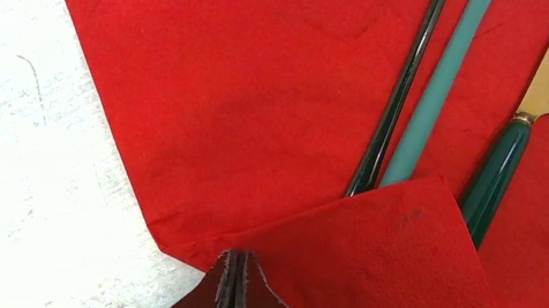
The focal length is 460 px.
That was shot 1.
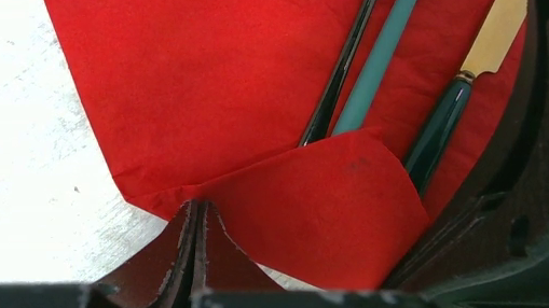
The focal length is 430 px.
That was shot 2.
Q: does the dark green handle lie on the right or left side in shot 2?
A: right
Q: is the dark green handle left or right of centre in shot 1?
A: right
